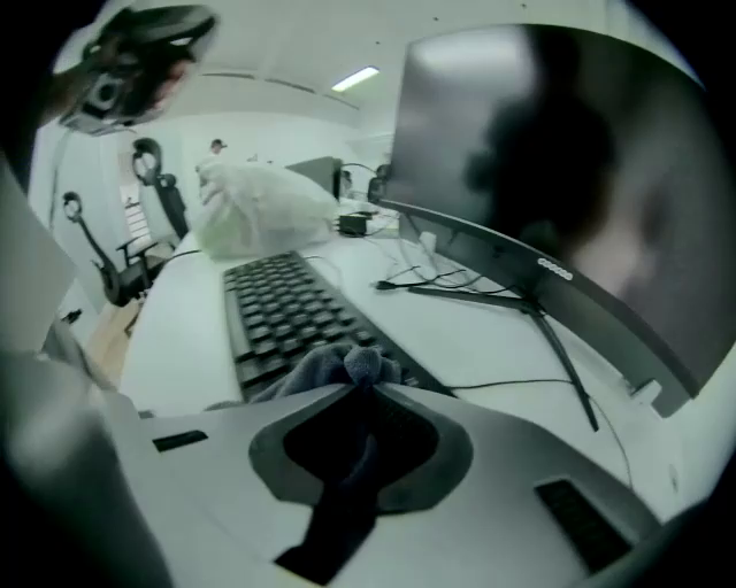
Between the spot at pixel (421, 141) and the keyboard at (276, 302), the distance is 13 inches.
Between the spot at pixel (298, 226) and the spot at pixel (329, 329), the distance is 11 inches.
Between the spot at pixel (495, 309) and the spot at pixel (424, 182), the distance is 9 inches.
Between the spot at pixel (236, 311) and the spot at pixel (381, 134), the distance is 184 inches.
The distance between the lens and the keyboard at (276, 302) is 7 inches.
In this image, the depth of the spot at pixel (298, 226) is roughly 13 inches.
